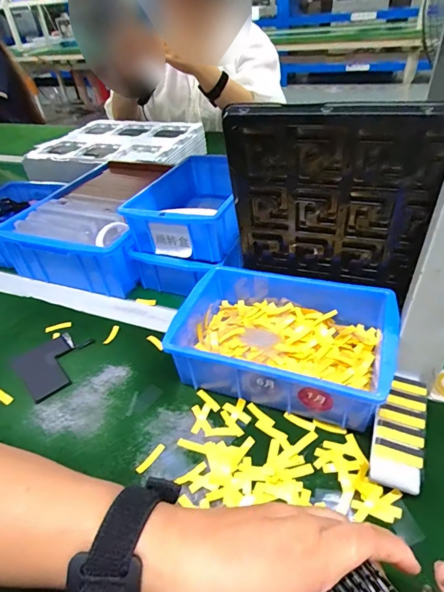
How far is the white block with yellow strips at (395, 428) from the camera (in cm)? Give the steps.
Edges: (404, 376), (394, 489)
Actual size ≈ 9.2 cm
Apparent size = √((404 − 394)² + (489 − 376)²) = 113 px
Focal length ≈ 370 px
Distance = focal length × actual size ÷ apparent size = 370 × 9.2 ÷ 113 = 30.1 cm
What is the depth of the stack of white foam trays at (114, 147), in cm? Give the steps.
Edges: (22, 161), (204, 131)
Actual size ≈ 43.9 cm
Apparent size = √((204 − 22)² + (161 − 131)²) = 184 px
Distance = focal length × actual size ÷ apparent size = 370 × 43.9 ÷ 184 = 88.3 cm
